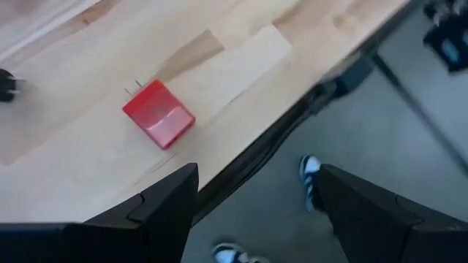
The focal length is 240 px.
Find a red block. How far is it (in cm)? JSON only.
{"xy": [158, 114], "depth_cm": 22.6}
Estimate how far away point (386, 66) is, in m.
1.32
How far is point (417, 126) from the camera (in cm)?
133.4
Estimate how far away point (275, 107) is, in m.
0.28
